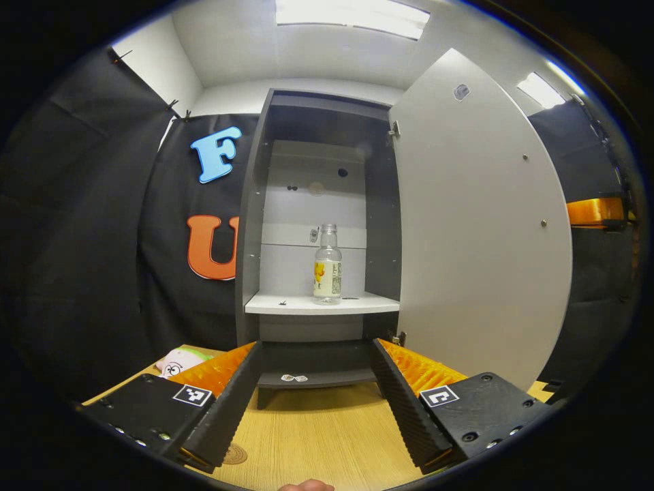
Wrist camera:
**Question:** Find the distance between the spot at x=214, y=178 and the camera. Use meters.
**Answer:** 0.793 m

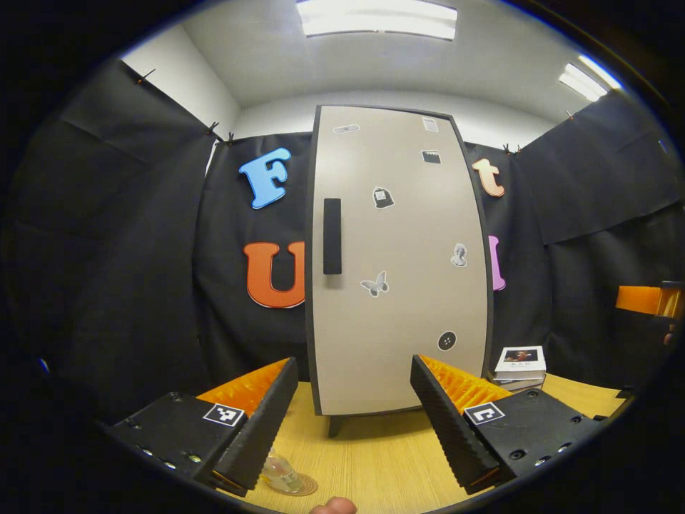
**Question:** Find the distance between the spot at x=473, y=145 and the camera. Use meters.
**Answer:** 0.963 m

